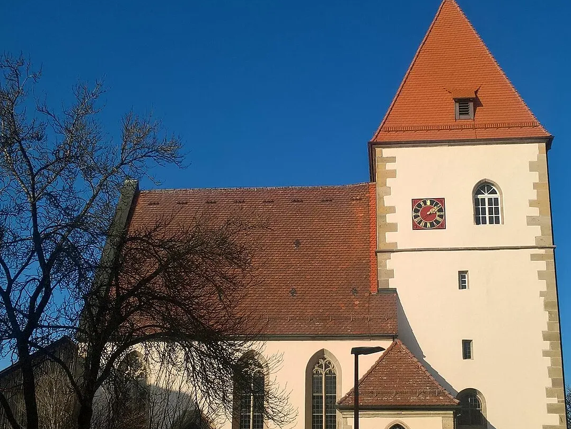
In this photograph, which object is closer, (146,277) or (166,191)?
(146,277)

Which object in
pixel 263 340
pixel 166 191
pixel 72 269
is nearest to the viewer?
pixel 72 269

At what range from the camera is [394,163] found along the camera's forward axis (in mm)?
28280

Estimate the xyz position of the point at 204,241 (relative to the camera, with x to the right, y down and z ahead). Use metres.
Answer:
(-1.23, 0.42, 13.19)

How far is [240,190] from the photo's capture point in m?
31.7

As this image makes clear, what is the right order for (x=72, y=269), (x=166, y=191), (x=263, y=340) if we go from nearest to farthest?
(x=72, y=269), (x=263, y=340), (x=166, y=191)

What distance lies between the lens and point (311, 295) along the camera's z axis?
27554 mm

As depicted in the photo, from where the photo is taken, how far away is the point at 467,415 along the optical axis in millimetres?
25322

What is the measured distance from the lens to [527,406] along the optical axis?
2527 cm

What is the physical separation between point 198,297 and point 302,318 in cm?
1392

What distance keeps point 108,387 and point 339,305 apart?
14052 millimetres

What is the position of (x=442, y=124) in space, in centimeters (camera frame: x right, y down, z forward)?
(516, -295, 2844)

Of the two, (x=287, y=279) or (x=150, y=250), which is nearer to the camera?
(x=150, y=250)

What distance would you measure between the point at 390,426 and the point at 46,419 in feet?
30.5

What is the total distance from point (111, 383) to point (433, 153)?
1711 cm

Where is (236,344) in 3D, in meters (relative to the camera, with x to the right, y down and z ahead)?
(-0.79, 2.09, 13.94)

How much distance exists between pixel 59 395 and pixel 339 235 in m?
12.1

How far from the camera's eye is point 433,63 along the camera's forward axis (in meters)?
30.3

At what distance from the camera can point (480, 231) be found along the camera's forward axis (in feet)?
88.7

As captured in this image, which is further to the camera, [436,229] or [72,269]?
[436,229]

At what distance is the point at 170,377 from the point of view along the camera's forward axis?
2458 centimetres

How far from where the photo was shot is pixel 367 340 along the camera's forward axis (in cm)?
2604

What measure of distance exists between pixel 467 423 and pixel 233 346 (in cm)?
1379
